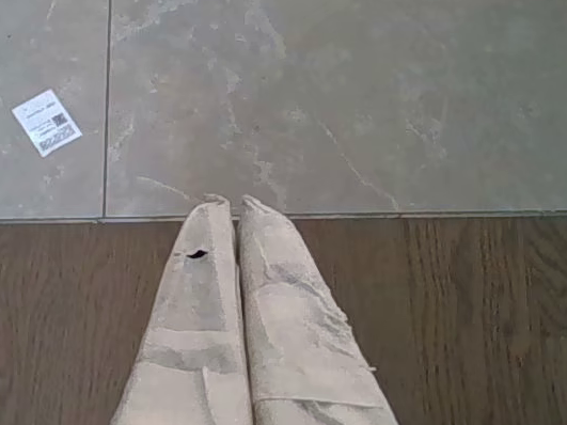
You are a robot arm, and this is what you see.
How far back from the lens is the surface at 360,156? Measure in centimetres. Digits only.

80

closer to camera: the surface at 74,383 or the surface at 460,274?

surface at 74,383

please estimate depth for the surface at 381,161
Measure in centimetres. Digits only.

80

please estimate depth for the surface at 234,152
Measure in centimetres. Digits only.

78

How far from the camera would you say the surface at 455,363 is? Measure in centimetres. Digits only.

72

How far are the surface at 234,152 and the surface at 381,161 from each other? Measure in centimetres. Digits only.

16

